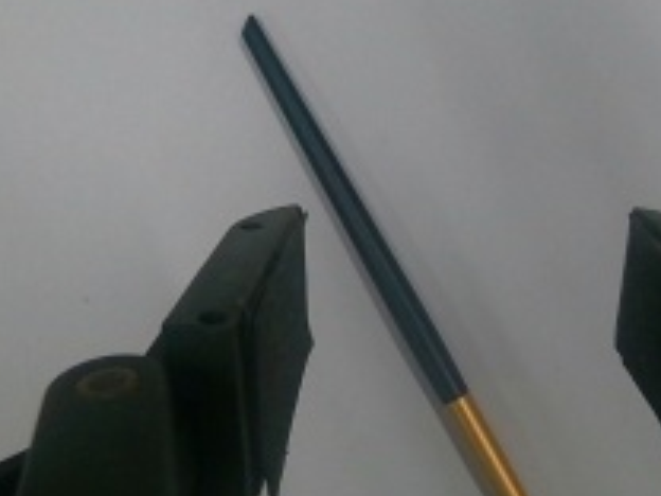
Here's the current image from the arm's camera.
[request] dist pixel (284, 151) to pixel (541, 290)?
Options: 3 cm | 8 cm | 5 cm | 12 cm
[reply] 8 cm
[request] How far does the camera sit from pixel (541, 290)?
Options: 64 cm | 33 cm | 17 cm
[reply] 17 cm
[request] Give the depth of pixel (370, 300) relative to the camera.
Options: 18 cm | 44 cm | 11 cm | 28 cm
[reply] 18 cm
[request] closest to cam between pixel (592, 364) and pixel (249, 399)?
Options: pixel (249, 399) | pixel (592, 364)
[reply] pixel (249, 399)
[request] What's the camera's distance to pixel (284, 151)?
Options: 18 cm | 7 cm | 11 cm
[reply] 18 cm
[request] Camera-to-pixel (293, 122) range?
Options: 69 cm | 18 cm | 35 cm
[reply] 18 cm
